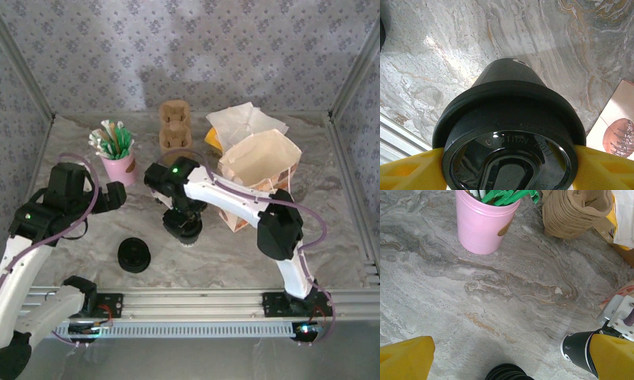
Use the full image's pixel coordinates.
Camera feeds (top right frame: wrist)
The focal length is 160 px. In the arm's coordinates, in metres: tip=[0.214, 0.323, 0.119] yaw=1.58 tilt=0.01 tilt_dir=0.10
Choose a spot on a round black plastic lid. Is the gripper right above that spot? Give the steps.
Round black plastic lid: pixel (510, 118)
Where the gripper would land: (509, 153)
Error right in the image ≈ 0.001 m
Error up in the image ≈ 0.035 m
Image right, in the arm's axes = (cos(yaw), sin(yaw)) = (cos(1.58), sin(1.58)) = (-0.009, 1.000)
Image up, in the arm's axes = (-sin(yaw), cos(yaw)) = (-1.000, -0.009)
Move = error right · image right + error up · image up = 0.001 · (-0.009, 1.000) + 0.035 · (-1.000, -0.009) = (-0.035, 0.001) m
Target = tip + move = (0.214, 0.323) + (-0.035, 0.001) = (0.179, 0.324) m
Distance to move = √((-0.035)² + 0.001²) = 0.035 m
Lined up (within 0.02 m)? 0.035 ≥ 0.02, so no
